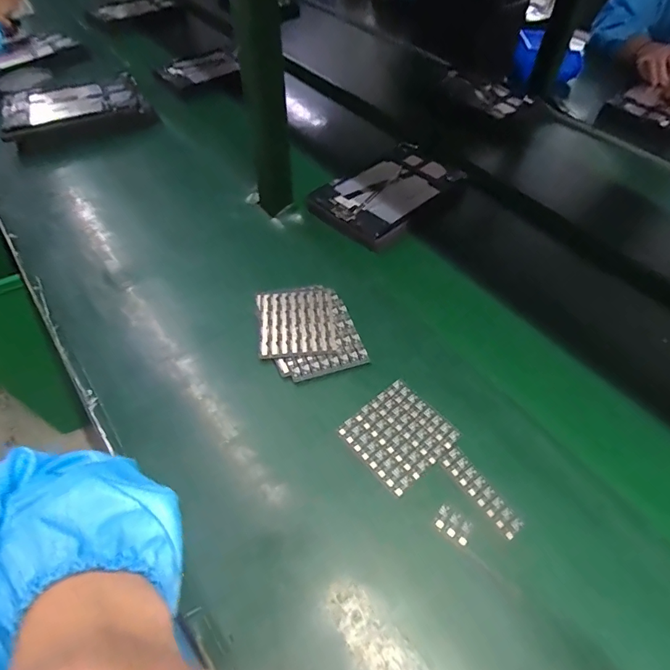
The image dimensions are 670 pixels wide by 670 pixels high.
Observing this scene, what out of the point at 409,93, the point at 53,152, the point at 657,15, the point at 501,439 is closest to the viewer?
the point at 501,439

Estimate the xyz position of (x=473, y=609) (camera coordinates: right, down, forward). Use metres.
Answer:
(0.122, 0.242, 0.374)

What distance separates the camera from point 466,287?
622 millimetres

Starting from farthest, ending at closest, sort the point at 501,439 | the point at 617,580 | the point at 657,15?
the point at 657,15 → the point at 501,439 → the point at 617,580

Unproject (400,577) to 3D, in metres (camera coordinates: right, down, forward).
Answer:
(0.059, 0.219, 0.385)

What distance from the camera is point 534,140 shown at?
3.171 feet

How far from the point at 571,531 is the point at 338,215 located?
50.0 cm

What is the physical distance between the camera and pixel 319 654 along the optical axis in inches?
13.67

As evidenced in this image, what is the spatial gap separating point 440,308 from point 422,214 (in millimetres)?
176

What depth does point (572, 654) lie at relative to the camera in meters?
0.36

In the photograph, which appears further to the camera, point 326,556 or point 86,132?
point 86,132

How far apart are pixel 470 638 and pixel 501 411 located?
0.772ft

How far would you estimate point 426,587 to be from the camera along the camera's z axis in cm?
38.0

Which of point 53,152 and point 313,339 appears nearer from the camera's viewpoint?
point 313,339

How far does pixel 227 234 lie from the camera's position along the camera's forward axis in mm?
731

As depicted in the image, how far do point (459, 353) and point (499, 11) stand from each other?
950 mm

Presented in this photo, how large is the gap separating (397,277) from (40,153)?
0.80m

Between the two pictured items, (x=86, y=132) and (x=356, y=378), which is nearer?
(x=356, y=378)

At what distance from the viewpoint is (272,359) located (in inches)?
20.28

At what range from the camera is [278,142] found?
0.60m

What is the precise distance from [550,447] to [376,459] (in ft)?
0.67

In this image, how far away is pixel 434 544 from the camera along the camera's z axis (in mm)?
397

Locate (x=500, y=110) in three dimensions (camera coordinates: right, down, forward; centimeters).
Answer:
(33.7, -45.8, 86.7)
